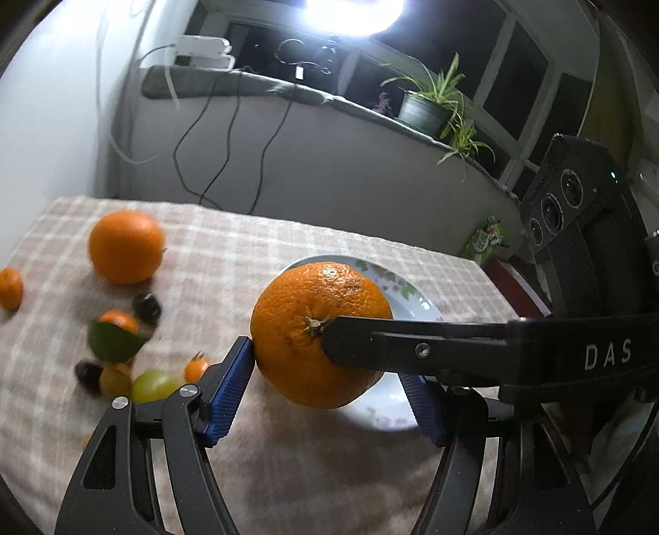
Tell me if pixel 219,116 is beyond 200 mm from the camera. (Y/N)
Y
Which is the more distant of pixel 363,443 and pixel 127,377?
pixel 363,443
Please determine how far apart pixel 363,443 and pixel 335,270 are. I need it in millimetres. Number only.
125
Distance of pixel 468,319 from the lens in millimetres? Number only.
320
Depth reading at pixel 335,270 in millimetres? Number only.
122
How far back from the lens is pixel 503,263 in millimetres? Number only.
827
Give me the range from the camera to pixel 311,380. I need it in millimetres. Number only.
99
